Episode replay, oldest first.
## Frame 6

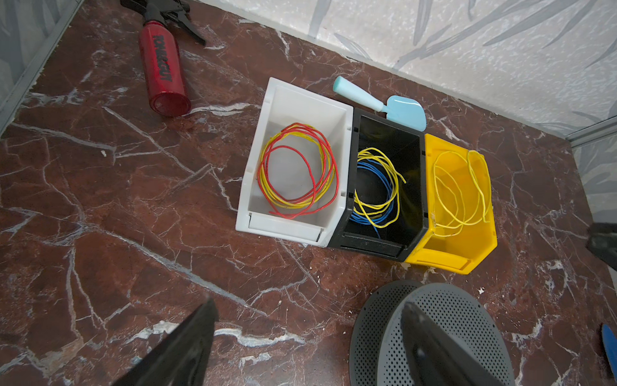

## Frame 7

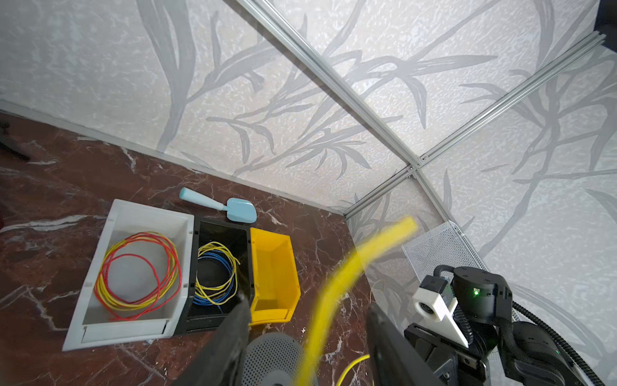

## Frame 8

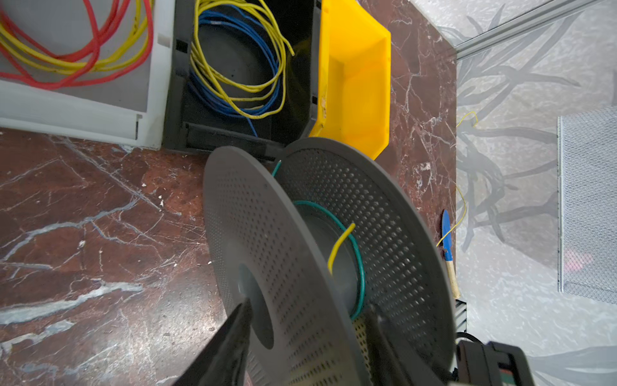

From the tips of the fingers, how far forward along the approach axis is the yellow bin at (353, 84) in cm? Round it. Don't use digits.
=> twenty-nine centimetres
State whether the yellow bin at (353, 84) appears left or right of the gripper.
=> right
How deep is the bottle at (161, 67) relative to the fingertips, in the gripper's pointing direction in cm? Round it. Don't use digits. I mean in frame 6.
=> twenty-five centimetres
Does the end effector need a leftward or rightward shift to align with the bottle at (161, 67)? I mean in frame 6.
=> left
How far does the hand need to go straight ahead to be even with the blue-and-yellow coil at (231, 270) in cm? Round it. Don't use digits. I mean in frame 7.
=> twenty-nine centimetres
